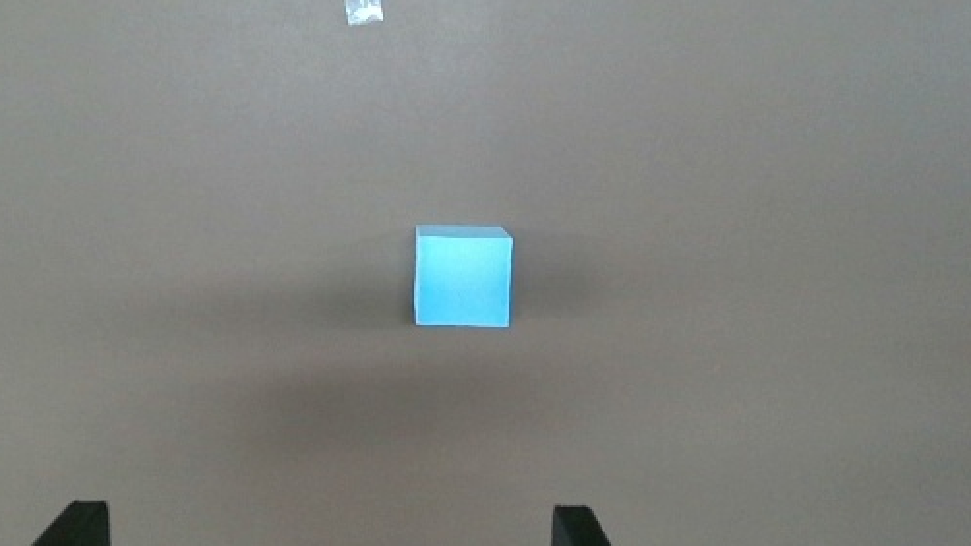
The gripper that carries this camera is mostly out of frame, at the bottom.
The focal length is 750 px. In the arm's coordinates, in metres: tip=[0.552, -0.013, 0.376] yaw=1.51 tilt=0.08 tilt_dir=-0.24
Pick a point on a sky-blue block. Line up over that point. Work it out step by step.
Sky-blue block: pixel (463, 262)
Where the gripper would land: (374, 233)
Gap right in the image ≈ 0.060 m
Gap up in the image ≈ -0.012 m
Image right, in the arm's axes = (cos(yaw), sin(yaw)) = (cos(1.51), sin(1.51)) = (0.061, 0.998)
Image up, in the arm's axes = (-sin(yaw), cos(yaw)) = (-0.998, 0.061)
Move = gap right × image right + gap up × image up = 0.060 × (0.061, 0.998) + (-0.012) × (-0.998, 0.061) = (0.016, 0.059) m
Target = tip + move = (0.552, -0.013) + (0.016, 0.059) = (0.568, 0.046) m
Distance to move = √(0.016² + 0.059²) = 0.061 m
Lined up already (within 0.02 m)? 0.061 ≥ 0.02, so no
